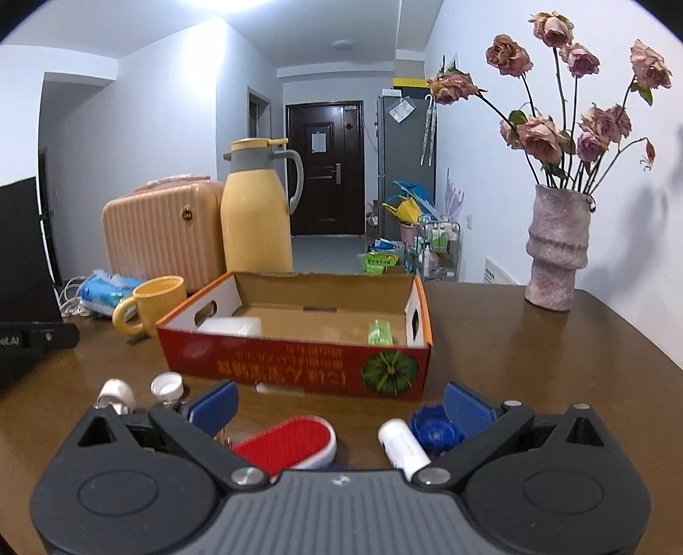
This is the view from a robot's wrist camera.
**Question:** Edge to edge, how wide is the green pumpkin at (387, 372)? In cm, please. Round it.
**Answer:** 6 cm

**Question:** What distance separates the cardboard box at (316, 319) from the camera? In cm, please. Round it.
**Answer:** 52 cm

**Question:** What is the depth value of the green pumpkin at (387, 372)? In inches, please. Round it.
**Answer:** 12 in

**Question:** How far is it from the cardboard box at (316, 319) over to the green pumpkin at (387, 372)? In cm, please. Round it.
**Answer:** 23 cm

